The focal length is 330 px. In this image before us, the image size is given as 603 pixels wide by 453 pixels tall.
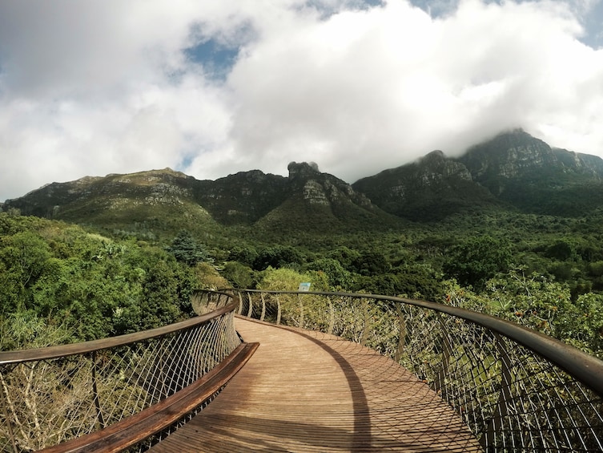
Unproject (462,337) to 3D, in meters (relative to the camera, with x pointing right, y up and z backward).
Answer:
(1.38, -0.96, -2.82)

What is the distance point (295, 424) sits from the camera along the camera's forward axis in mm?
2713

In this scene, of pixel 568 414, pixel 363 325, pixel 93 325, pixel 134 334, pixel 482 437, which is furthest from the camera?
pixel 93 325

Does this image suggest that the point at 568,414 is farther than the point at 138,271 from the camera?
No

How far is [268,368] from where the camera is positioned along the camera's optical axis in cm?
470

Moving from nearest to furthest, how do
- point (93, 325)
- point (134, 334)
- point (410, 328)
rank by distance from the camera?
point (134, 334)
point (410, 328)
point (93, 325)

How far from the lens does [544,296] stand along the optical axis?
8.33 m

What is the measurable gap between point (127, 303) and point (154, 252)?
17.6 meters

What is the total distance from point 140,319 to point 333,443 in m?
25.4

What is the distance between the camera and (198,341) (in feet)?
13.1

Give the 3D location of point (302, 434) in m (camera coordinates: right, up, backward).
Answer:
(0.01, -1.58, -2.49)

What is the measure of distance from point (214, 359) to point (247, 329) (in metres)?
4.73

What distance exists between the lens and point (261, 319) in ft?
35.2

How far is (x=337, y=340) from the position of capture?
21.5 feet

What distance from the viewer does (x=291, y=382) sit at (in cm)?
396

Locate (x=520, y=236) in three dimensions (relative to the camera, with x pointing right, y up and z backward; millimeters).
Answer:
(45775, -2180, -68688)

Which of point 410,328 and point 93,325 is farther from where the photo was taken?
point 93,325

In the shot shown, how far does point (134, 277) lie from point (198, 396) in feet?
102

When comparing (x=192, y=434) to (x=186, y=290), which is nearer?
(x=192, y=434)

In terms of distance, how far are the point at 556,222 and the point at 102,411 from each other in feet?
310

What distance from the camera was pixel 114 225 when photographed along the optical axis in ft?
254

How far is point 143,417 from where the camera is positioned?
2.63 meters

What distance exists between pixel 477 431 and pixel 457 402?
1.87 ft
